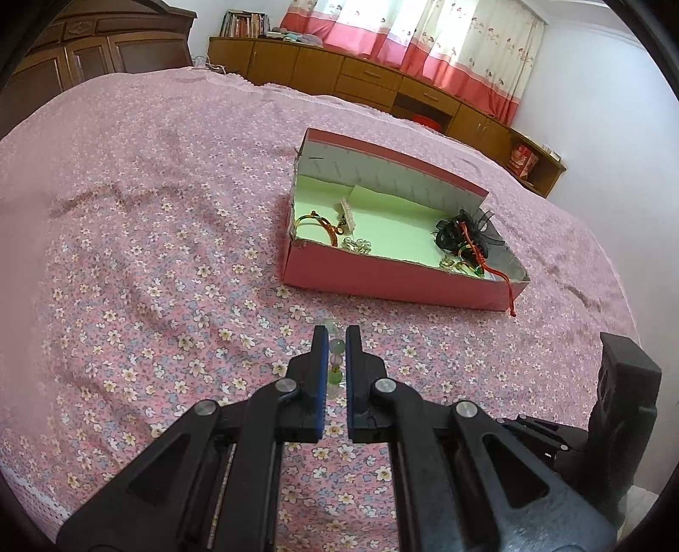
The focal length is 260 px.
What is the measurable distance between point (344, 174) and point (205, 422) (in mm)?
296

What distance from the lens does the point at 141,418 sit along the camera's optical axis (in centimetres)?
10.3

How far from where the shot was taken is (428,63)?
1.735 meters

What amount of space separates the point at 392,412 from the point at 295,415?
28 mm

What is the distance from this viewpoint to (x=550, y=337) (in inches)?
9.62

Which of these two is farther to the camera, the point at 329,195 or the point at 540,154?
the point at 540,154

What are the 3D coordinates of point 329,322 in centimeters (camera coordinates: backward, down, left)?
(-19.6, 3.8, 0.3)

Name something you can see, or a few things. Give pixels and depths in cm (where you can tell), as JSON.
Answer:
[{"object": "flowered bedspread", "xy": [149, 263], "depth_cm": 17.0}, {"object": "orange bangle", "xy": [316, 223]}, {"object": "black hair ornament", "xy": [467, 229]}]

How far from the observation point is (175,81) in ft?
1.721

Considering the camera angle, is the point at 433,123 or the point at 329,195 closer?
the point at 329,195

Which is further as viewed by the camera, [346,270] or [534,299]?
[534,299]

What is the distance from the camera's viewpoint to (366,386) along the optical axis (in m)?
0.077

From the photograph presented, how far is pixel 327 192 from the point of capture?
0.307m

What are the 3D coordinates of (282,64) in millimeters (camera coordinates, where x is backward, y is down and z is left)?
(-1503, -1581, 390)

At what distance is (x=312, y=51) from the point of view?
57.22 inches

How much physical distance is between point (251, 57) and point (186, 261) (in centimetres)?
211.1

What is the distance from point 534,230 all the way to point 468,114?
1986 millimetres

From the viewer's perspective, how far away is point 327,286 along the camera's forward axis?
0.204 m
